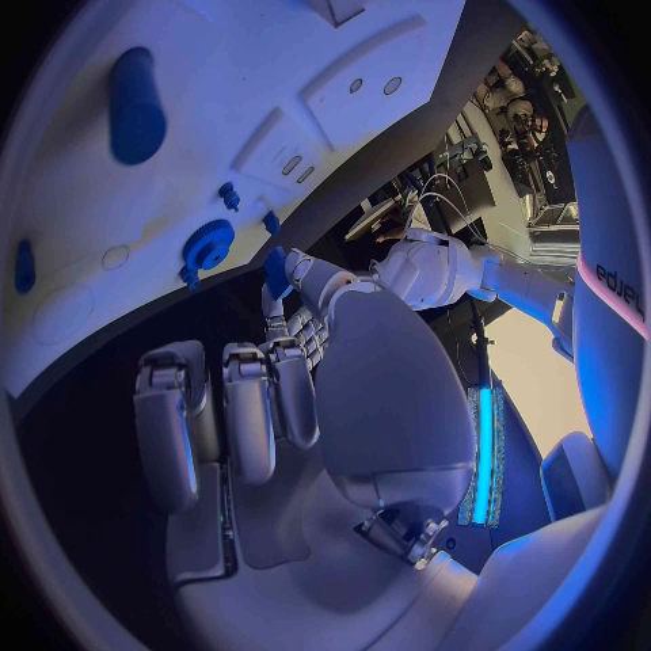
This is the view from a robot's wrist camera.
Q1. Is the surface at 166,292 more than 10 cm from where the picture was taken?
A: No
B: Yes
A1. B

Q2. I'd like to know which is nearer the camera: the gear at 208,247 or the surface at 179,162.
A: the gear at 208,247
B: the surface at 179,162
A2. B

Q3. From the camera's point of view, is the surface at 448,170 or the surface at 224,139 farther away?
A: the surface at 448,170
B: the surface at 224,139
A3. A

